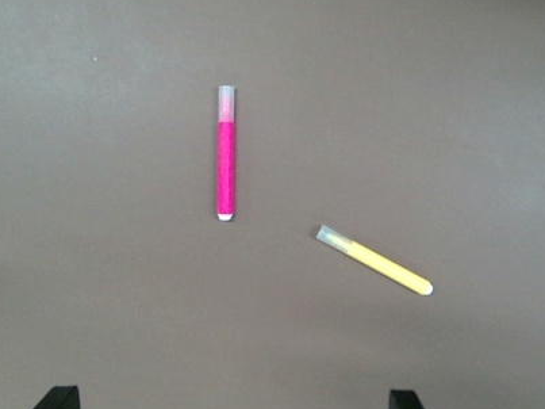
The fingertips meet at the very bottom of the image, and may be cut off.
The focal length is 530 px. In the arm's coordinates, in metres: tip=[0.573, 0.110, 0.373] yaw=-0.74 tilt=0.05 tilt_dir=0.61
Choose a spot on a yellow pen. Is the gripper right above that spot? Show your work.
Yellow pen: pixel (327, 236)
Spot straight below the gripper: (257, 245)
Offset right in the image ≈ 0.073 m
Offset up in the image ≈ 0.009 m
Image right, in the arm's axes = (cos(yaw), sin(yaw)) = (cos(-0.74), sin(-0.74)) = (0.738, -0.674)
Image up, in the arm's axes = (-sin(yaw), cos(yaw)) = (0.674, 0.738)
Move = offset right × image right + offset up × image up = 0.073 × (0.738, -0.674) + 0.009 × (0.674, 0.738) = (0.060, -0.043) m
New position = tip + move = (0.573, 0.110) + (0.060, -0.043) = (0.633, 0.067) m
Distance to move = √(0.060² + (-0.043)²) = 0.074 m
Lined up (within 0.02 m)? 0.074 ≥ 0.02, so no
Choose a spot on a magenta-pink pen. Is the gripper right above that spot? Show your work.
Magenta-pink pen: pixel (225, 91)
Spot straight below the gripper: (257, 245)
Offset right in the image ≈ -0.029 m
Offset up in the image ≈ 0.156 m
Image right, in the arm's axes = (cos(yaw), sin(yaw)) = (cos(-0.74), sin(-0.74)) = (0.738, -0.674)
Image up, in the arm's axes = (-sin(yaw), cos(yaw)) = (0.674, 0.738)
Move = offset right × image right + offset up × image up = -0.029 × (0.738, -0.674) + 0.156 × (0.674, 0.738) = (0.084, 0.135) m
New position = tip + move = (0.573, 0.110) + (0.084, 0.135) = (0.657, 0.245) m
Distance to move = √(0.084² + 0.135²) = 0.159 m
Lined up (within 0.02 m)? 0.159 ≥ 0.02, so no
